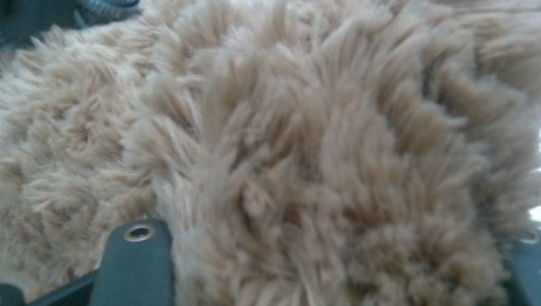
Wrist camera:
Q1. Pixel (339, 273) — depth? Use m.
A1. 0.063 m or so.

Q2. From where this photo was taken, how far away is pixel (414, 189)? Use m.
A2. Pixel (414, 189) sits about 0.065 m away.

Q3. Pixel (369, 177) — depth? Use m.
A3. Maybe 0.067 m.

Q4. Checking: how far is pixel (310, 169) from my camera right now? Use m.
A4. Close to 0.071 m.

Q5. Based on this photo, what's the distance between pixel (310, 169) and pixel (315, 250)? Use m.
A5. It comes to 0.016 m.

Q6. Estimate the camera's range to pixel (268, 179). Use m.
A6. Roughly 0.071 m.

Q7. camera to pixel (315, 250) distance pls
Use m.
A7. Around 0.064 m.

